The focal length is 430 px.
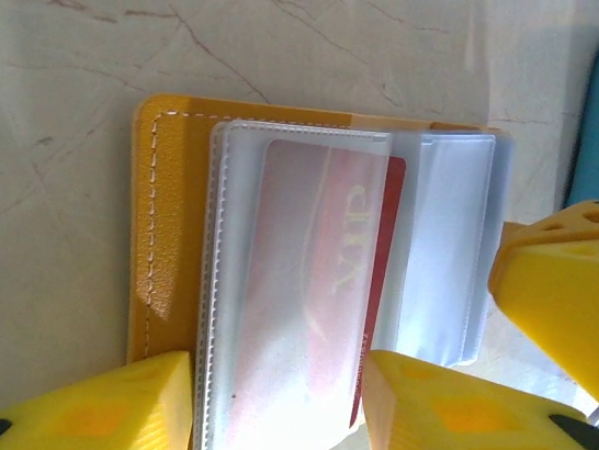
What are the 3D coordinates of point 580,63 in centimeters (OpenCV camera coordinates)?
(16.1, -9.3, 25.1)

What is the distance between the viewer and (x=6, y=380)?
0.071 m

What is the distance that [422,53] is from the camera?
5.43 inches

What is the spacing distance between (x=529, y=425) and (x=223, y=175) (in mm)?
63

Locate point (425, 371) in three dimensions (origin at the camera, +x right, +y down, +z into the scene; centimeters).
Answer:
(2.3, 2.7, 8.0)

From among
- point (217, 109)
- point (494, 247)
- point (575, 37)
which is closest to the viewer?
point (217, 109)

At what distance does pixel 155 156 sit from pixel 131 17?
25 mm

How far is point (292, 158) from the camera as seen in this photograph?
9.3cm

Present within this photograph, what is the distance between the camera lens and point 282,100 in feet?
0.332

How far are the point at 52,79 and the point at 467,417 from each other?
0.088m

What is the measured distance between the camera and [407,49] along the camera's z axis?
0.132 m

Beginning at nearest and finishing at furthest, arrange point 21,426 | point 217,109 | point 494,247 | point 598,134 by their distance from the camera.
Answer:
point 21,426, point 217,109, point 494,247, point 598,134

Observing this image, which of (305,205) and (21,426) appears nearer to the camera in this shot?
(21,426)

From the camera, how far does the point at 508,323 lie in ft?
0.837

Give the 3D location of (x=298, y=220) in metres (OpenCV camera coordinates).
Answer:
(0.000, -0.001, 0.098)

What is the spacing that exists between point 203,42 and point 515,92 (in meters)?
0.163

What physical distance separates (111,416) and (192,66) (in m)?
0.064

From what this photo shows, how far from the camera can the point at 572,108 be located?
257 millimetres

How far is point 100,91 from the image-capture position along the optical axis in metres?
0.072

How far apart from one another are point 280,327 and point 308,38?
0.070 metres

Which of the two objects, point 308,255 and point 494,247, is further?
point 494,247

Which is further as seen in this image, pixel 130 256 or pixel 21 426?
pixel 130 256

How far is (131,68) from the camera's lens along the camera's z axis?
7.5cm
